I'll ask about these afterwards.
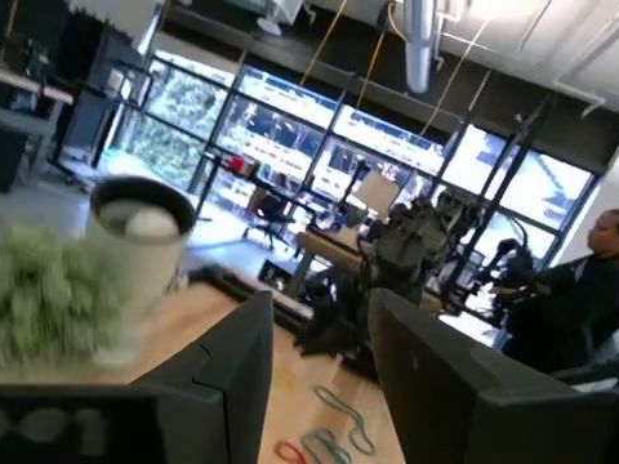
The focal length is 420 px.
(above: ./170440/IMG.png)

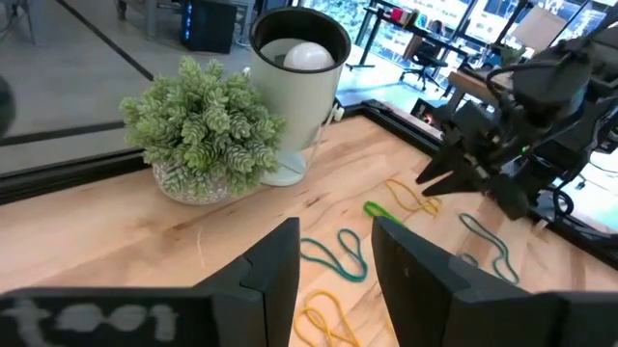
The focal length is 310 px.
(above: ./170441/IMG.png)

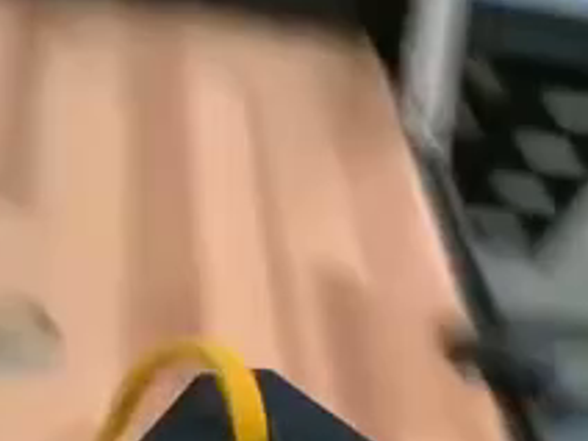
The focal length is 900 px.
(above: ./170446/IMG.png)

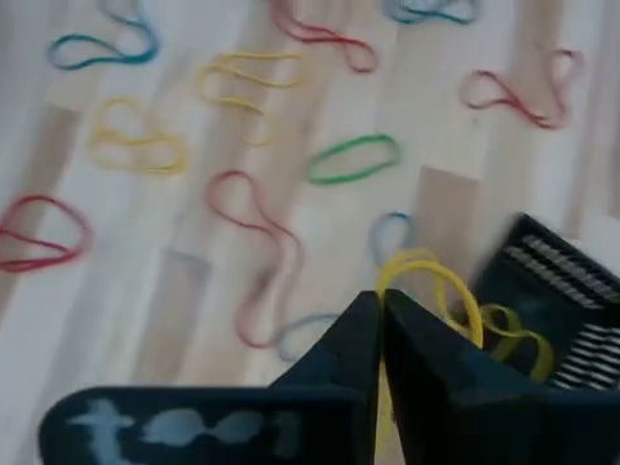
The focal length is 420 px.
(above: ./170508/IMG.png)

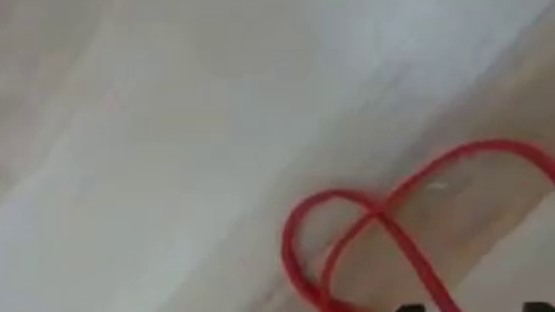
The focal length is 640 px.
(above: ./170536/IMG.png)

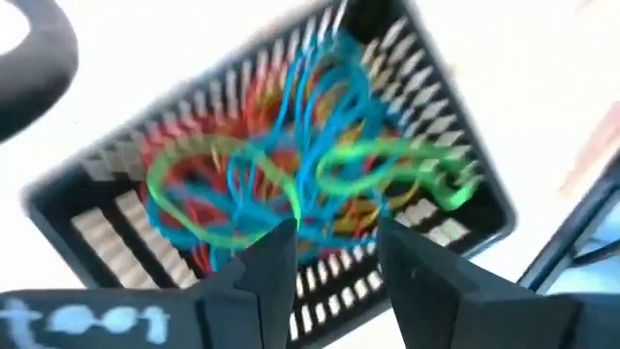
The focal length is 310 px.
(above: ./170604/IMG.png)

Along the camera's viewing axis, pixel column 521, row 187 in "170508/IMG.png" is 1 ft out.
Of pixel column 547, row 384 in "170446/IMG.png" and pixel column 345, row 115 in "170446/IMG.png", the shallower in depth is pixel column 547, row 384 in "170446/IMG.png".
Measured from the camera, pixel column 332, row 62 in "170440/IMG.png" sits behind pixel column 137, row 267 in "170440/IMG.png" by 12 ft.
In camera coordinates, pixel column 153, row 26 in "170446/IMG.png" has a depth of 2 ft.
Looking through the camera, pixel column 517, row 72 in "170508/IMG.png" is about 1 ft away.
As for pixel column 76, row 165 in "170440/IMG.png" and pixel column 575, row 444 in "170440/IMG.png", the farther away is pixel column 76, row 165 in "170440/IMG.png".
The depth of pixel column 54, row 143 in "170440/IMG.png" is 13 ft.
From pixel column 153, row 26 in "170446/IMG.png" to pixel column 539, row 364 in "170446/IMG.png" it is 1 ft.
